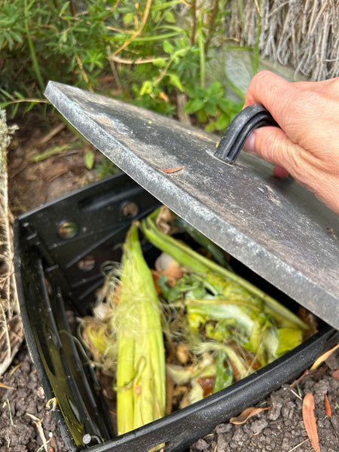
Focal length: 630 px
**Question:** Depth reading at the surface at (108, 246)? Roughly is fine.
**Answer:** approximately 793 millimetres

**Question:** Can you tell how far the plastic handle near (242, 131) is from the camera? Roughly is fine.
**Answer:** approximately 555 millimetres

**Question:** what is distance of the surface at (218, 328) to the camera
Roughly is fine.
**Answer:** approximately 709 millimetres

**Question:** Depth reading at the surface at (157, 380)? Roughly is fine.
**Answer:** approximately 691 millimetres

